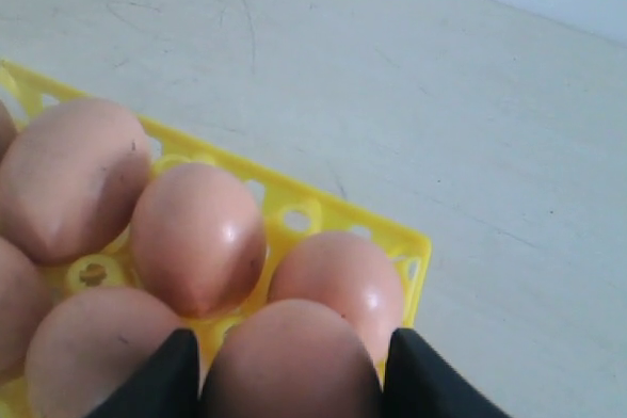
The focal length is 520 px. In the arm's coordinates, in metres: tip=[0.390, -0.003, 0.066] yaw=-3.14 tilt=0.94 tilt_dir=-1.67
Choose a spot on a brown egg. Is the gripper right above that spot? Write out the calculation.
Brown egg: at (291, 410)
Spot straight below the gripper: (294, 365)
Offset right in the image ≈ -0.003 m
Offset up in the image ≈ -0.014 m
Image right, in the arm's axes = (cos(yaw), sin(yaw)) = (cos(-3.14), sin(-3.14)) = (-1.000, -0.002)
Image up, in the arm's axes = (-sin(yaw), cos(yaw)) = (0.002, -1.000)
Move = offset right × image right + offset up × image up = -0.003 × (-1.000, -0.002) + (-0.014) × (0.002, -1.000) = (0.003, 0.014) m
Goal = tip + move = (0.390, -0.003) + (0.003, 0.014) = (0.393, 0.011) m
Length of the move = √(0.003² + 0.014²) = 0.014 m
Lined up (within 0.02 m)? 0.014 < 0.02, so yes
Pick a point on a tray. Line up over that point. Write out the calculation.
Tray: at (411, 248)
Spot straight below the gripper: (294, 365)
Offset right in the image ≈ 0.057 m
Offset up in the image ≈ 0.071 m
Image right, in the arm's axes = (cos(yaw), sin(yaw)) = (cos(-3.14), sin(-3.14)) = (-1.000, -0.002)
Image up, in the arm's axes = (-sin(yaw), cos(yaw)) = (0.002, -1.000)
Move = offset right × image right + offset up × image up = 0.057 × (-1.000, -0.002) + 0.071 × (0.002, -1.000) = (-0.057, -0.071) m
Goal = tip + move = (0.390, -0.003) + (-0.057, -0.071) = (0.333, -0.074) m
Length of the move = √((-0.057)² + (-0.071)²) = 0.091 m
Already lined up (within 0.02 m)? 0.091 ≥ 0.02, so no
